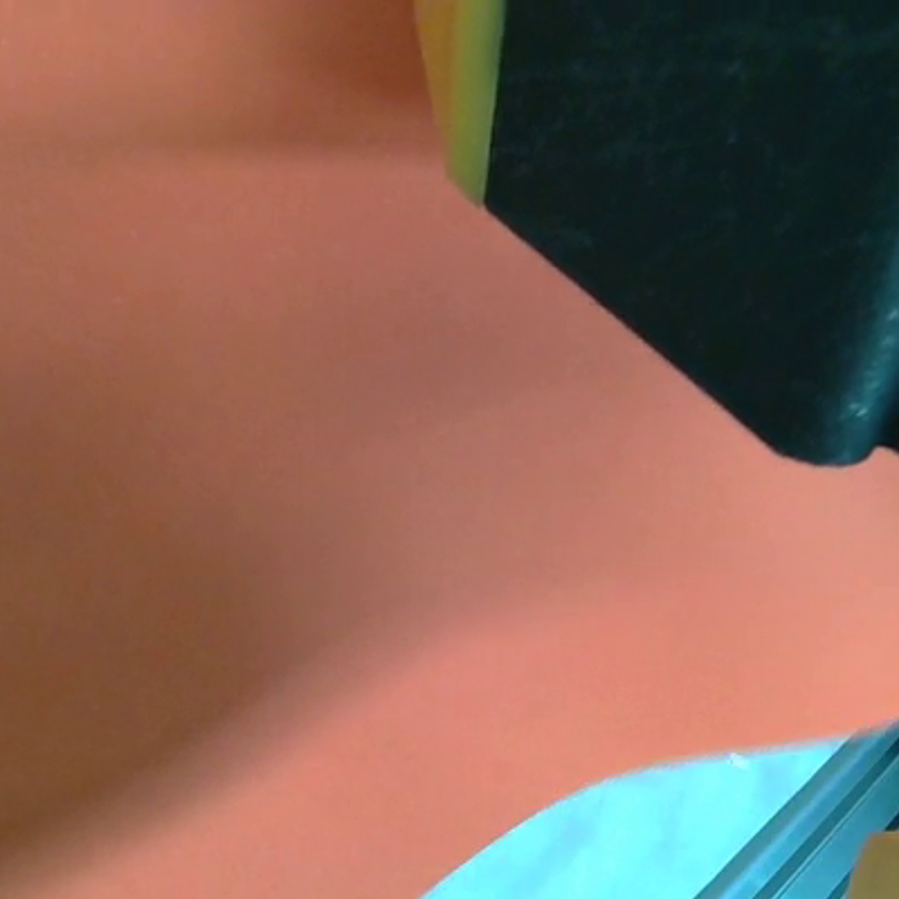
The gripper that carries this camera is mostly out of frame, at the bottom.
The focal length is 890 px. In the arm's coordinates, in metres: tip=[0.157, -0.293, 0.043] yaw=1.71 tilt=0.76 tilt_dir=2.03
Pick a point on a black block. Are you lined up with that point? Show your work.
Black block: pixel (778, 203)
Where the gripper would land if lowered straight down: (250, 764)
Error right in the image: about -0.005 m (as if seen from straight overhead; perspective puts the point's pixel right of the landing spot)
Error up in the image: about 0.062 m
Image right, in the arm's axes = (cos(yaw), sin(yaw)) = (cos(1.71), sin(1.71)) = (-0.139, 0.990)
Image up, in the arm's axes = (-sin(yaw), cos(yaw)) = (-0.990, -0.139)
Move = error right * image right + error up * image up = -0.005 * (-0.139, 0.990) + 0.062 * (-0.990, -0.139) = (-0.061, -0.014) m
Target = tip + move = (0.157, -0.293) + (-0.061, -0.014) = (0.096, -0.307) m
Length of the move = sqrt((-0.061)^2 + (-0.014)^2) = 0.063 m
Lined up (within 0.02 m)? 0.063 >= 0.02, so no
